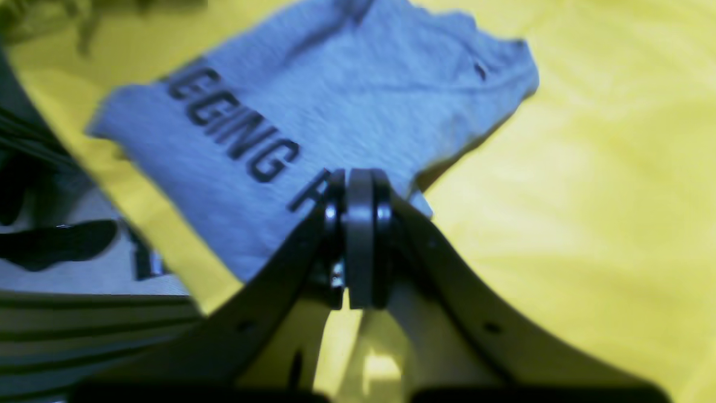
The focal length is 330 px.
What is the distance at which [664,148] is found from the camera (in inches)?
9.67

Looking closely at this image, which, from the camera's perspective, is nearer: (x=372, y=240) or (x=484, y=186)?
(x=372, y=240)

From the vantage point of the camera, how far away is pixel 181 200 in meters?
0.22

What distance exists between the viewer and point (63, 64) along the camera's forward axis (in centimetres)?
28.2

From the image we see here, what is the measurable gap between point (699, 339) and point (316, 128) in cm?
29.9

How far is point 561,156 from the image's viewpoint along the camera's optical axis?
0.25 m

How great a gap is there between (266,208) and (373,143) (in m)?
0.09

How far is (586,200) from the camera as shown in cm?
23.8

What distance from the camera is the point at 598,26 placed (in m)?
0.27

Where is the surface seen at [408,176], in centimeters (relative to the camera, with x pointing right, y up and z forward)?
(3.4, 1.7, 22.2)

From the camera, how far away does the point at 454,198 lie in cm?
24.3

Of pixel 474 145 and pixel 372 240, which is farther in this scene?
pixel 474 145

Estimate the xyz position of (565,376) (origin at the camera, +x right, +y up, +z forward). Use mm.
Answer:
(30, -26, 47)

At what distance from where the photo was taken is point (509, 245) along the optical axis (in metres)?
0.23

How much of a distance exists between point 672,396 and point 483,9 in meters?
0.31

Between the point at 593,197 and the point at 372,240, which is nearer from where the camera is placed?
the point at 372,240

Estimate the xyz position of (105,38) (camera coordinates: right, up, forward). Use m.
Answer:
(-0.216, 0.139, 0.287)

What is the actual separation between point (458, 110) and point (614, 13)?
0.17m

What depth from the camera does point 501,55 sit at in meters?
0.26

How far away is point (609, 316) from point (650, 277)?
0.04 meters

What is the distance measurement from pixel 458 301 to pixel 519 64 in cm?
25.7
